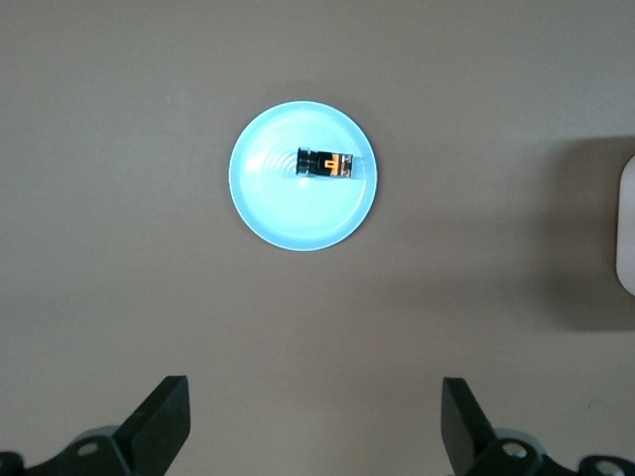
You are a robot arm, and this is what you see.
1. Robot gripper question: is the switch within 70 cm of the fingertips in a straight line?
Yes.
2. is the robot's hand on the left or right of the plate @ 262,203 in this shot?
right
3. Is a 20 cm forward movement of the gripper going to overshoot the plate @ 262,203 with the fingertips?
No.
